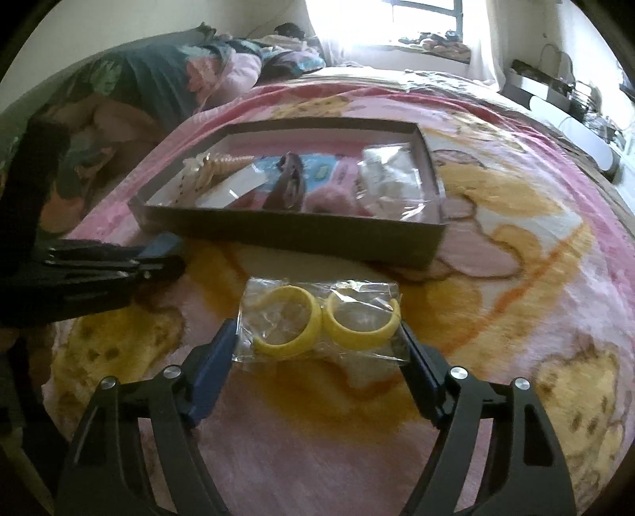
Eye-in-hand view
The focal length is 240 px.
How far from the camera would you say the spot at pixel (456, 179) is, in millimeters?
243 millimeters
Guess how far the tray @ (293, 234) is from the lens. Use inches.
6.6 inches
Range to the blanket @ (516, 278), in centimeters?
14.6 centimeters
